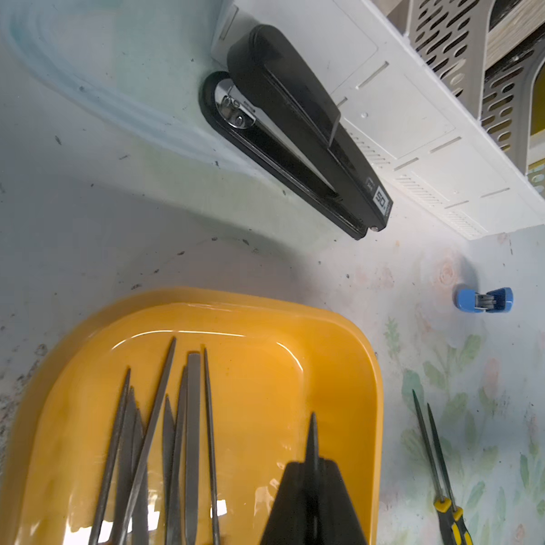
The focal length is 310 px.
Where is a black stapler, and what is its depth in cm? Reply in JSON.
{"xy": [279, 89], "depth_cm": 15.9}
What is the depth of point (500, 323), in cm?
42.0
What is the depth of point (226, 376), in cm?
19.3
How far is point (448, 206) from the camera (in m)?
0.31
